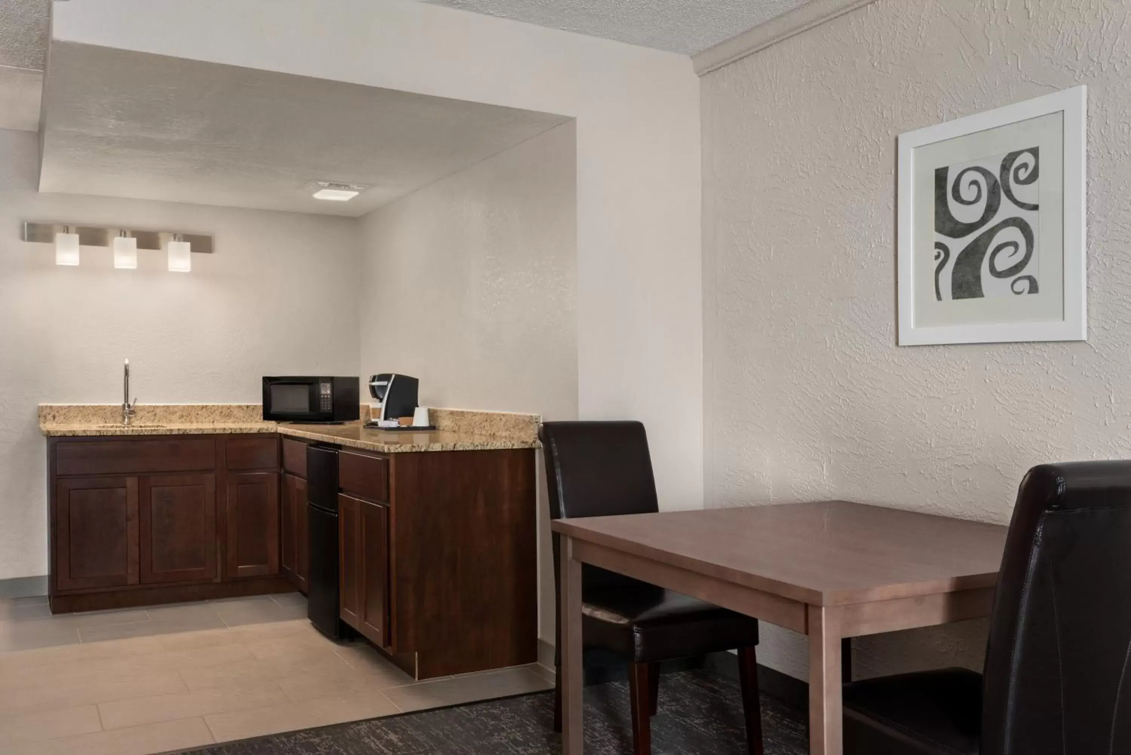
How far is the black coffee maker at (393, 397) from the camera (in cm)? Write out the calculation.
Opposite edges: (368, 389), (418, 389)
Real size ~ 22.9 cm
Size in pixels = 418 - 368 = 50 px
Focal length ~ 970 px
Depth = focal length * real size / size in pixels = 970 * 22.9 / 50 = 444.3 cm
